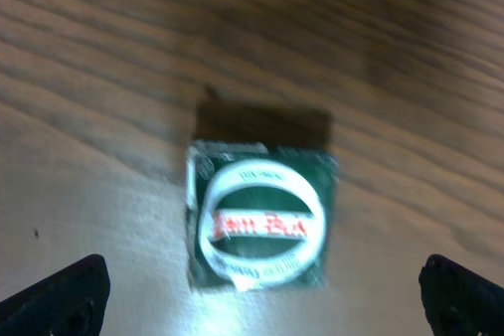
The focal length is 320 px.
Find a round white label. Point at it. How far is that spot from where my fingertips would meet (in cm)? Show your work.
Where the fingertips would meet: at (258, 274), depth ≈ 9.5 cm
Round white label: at (252, 272), depth ≈ 13.8 cm
Forward = object depth - fingertip depth = 13.8 - 9.5 = 4.3 cm
Right of the fingertips ≈ -0.3 cm
Down from the fingertips ≈ 1.4 cm
Distance = √(forward² + right² + down²) = √(4.3² + (-0.3)² + 1.4²) = 4.5 cm
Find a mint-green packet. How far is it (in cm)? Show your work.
Location: (260, 186)
Edge pixels: (255, 288), (262, 144)
Apparent size = √((262 - 255)² + (288 - 144)²) = 144 px
Actual size ≈ 6.2 cm
Depth = focal length · actual size / apparent size = 320 · 6.2 / 144 = 13.8 cm
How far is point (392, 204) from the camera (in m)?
0.168
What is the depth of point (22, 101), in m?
0.145
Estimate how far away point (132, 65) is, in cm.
14.4
